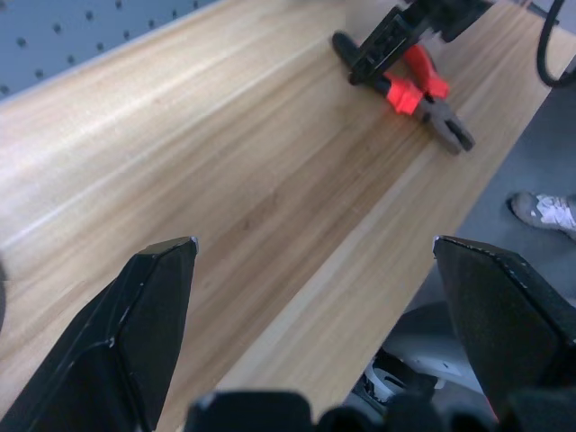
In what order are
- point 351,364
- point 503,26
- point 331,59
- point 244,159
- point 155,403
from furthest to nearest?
point 503,26
point 331,59
point 244,159
point 351,364
point 155,403

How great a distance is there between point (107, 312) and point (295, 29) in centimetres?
32.6

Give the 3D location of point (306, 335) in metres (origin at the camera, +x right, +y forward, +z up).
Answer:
(0.011, 0.205, -0.068)

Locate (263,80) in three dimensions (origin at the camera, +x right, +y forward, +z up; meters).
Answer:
(-0.020, 0.287, 0.112)

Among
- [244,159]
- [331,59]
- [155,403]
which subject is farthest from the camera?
[331,59]

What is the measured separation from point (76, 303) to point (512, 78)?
1.372 feet

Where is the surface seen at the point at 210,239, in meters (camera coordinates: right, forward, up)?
(-0.048, 0.220, -0.013)

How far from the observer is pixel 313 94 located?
287 mm

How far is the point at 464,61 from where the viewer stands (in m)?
0.35

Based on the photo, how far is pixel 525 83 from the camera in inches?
13.81

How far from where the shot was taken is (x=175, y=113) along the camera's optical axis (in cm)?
25.7

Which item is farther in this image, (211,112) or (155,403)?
(211,112)

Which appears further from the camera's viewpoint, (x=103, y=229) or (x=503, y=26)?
(x=503, y=26)

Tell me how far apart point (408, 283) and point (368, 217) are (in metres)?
0.05

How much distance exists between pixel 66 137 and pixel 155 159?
5.9cm

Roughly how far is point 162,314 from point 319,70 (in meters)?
0.28

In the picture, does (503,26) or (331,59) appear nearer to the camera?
(331,59)

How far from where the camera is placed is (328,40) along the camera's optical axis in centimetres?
32.4

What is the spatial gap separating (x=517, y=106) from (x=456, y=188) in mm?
133

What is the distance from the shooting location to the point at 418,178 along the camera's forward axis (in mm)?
270

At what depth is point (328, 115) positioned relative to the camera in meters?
0.28

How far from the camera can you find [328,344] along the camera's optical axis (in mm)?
205

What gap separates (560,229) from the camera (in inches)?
45.66
